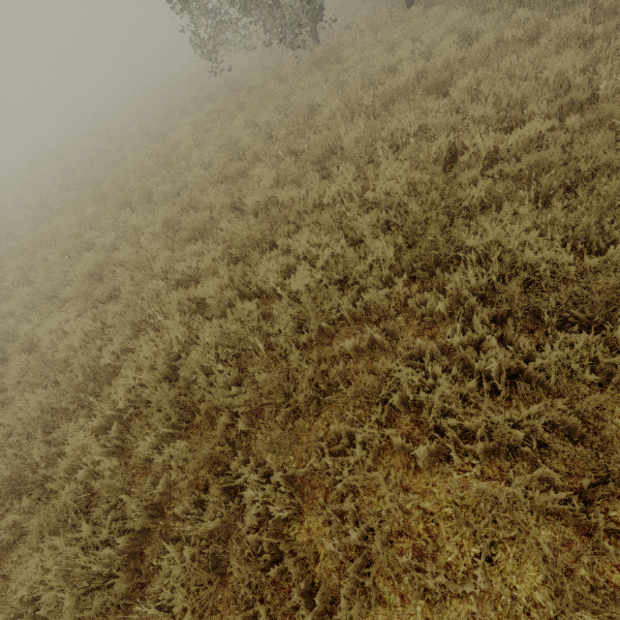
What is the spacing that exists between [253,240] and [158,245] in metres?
2.54

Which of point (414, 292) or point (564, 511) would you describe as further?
point (414, 292)

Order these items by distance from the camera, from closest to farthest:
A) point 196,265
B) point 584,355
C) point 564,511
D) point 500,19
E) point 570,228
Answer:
point 564,511 < point 584,355 < point 570,228 < point 196,265 < point 500,19

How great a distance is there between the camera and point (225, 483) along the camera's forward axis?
314 centimetres

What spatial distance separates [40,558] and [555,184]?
279 inches

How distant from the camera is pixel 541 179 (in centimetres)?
386

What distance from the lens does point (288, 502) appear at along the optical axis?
110 inches

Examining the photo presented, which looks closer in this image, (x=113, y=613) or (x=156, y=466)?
(x=113, y=613)

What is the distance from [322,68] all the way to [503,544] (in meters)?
13.5

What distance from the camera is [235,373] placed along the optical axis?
3945 mm

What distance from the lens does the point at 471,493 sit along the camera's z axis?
2555mm

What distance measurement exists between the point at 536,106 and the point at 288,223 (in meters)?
4.49

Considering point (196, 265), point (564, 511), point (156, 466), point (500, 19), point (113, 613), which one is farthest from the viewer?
point (500, 19)

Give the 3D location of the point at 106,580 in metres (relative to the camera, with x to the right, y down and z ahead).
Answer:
(-2.04, 2.71, 3.10)

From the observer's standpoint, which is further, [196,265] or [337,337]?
[196,265]

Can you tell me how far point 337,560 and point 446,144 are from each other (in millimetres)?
5610

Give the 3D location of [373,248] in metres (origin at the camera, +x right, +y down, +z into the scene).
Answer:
(0.79, -0.77, 3.86)

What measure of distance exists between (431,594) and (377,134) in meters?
6.77

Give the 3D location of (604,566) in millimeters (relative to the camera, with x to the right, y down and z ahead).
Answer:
(1958, 1706, 2064)

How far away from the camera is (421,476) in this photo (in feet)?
9.05

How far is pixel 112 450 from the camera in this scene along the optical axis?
4.11m

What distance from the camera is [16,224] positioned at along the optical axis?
14.4m

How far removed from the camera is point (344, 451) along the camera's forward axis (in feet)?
10.2
